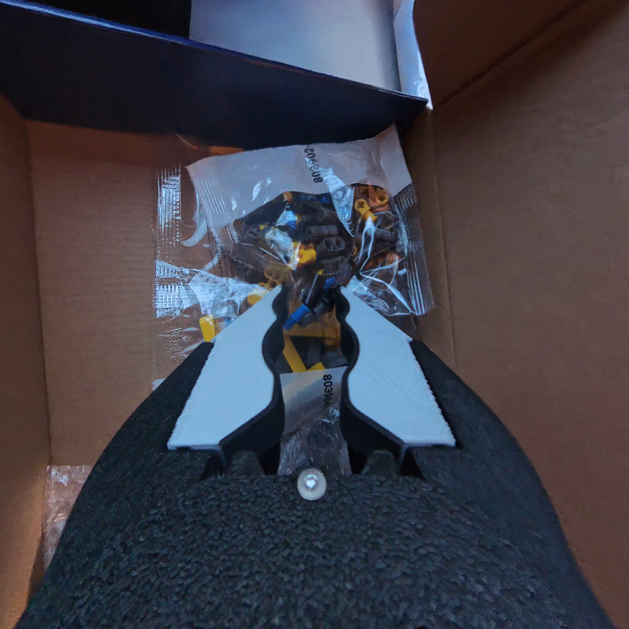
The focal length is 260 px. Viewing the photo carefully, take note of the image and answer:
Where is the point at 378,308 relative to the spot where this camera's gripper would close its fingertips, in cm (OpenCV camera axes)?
(3.7, 1.1, -0.1)

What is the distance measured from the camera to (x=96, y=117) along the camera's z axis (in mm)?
138

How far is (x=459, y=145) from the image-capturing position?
150 millimetres

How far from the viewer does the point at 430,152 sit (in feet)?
0.536

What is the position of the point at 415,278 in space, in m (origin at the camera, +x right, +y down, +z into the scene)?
(0.062, -0.022, 0.163)

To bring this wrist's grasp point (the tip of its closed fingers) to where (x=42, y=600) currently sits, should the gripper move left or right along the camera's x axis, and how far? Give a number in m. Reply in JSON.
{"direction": "left", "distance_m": 0.043}

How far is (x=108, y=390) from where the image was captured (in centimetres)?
14.6

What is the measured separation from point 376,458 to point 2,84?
0.210m

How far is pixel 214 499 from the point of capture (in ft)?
0.162

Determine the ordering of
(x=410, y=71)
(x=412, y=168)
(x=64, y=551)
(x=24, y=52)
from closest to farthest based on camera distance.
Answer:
(x=64, y=551) → (x=24, y=52) → (x=412, y=168) → (x=410, y=71)

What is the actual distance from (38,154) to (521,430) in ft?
0.961

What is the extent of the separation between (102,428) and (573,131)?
0.268 meters

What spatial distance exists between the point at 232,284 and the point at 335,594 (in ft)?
0.478

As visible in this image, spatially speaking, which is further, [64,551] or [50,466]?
[50,466]

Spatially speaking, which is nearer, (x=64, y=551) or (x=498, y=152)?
(x=64, y=551)

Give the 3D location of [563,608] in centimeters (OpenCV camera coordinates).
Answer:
(3.7, 4.4, 4.0)

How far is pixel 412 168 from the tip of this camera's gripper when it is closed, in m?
0.107

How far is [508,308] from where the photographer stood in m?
0.137

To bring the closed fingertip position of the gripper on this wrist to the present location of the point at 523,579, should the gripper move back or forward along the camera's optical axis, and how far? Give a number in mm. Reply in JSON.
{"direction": "back", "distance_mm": 112}

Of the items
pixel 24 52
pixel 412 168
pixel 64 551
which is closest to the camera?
pixel 64 551

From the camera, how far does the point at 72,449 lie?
0.460 feet

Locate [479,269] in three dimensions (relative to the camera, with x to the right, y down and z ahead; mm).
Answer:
(92, -25, 147)

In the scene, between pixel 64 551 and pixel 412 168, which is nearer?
pixel 64 551

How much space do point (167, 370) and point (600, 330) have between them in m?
0.212

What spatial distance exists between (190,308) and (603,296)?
7.91 inches

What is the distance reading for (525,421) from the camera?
0.441 feet

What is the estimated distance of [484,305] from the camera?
0.146m
